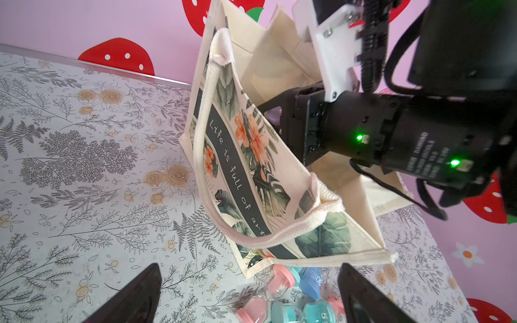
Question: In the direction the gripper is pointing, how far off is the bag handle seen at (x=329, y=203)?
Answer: 0.044 metres

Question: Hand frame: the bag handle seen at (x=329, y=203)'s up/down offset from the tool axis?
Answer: Up 0.006 metres

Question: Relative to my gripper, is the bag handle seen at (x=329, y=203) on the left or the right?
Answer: Right

